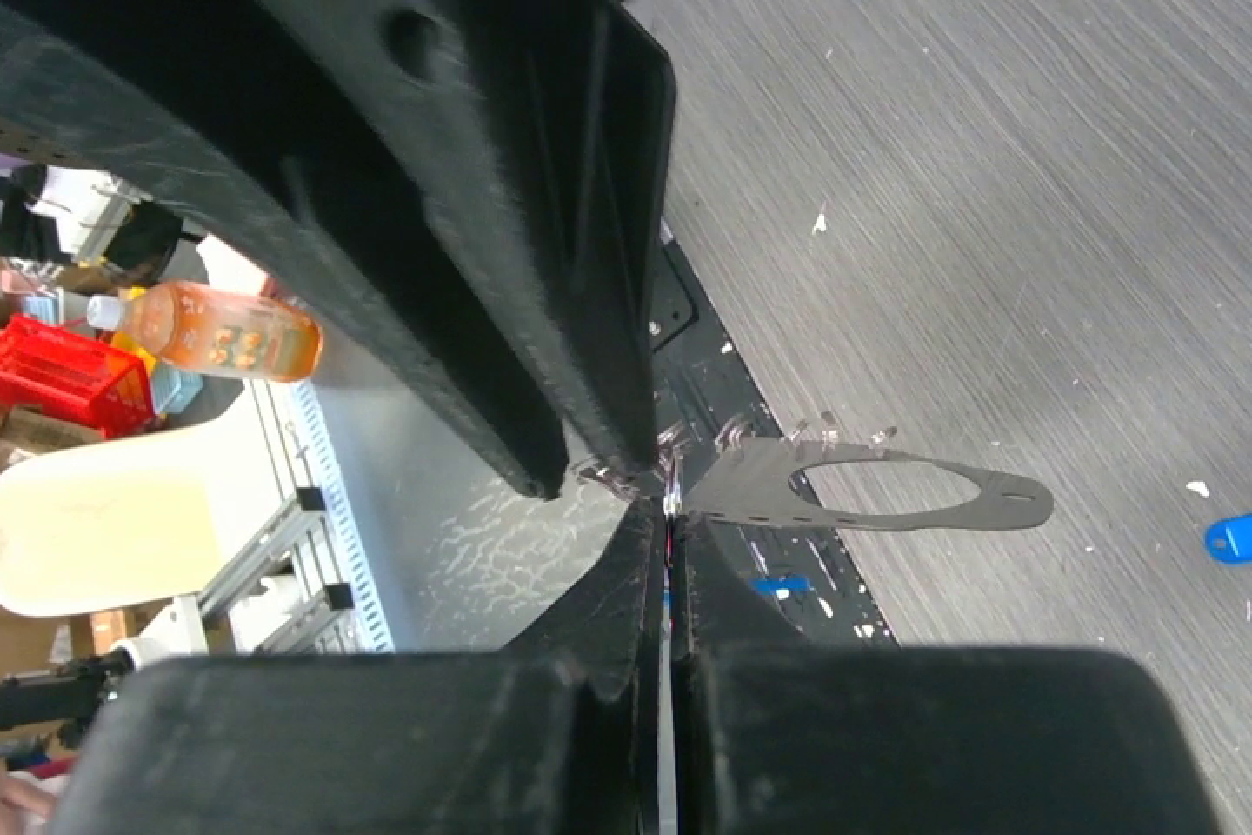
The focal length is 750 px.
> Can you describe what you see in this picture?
Black gripper parts reach over a gray, streaked work surface with a flat gray piece that has an oval hole, while an orange drink bottle, a red basket and other clutter appear on the left.
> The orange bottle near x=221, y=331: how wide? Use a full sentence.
The physical width of the orange bottle near x=221, y=331 comes out to 0.086 m.
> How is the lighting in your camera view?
Bright, with dark gripper parts
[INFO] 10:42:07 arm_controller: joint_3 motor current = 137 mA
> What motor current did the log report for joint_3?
137 mA
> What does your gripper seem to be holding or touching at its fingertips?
A small clear, shiny piece
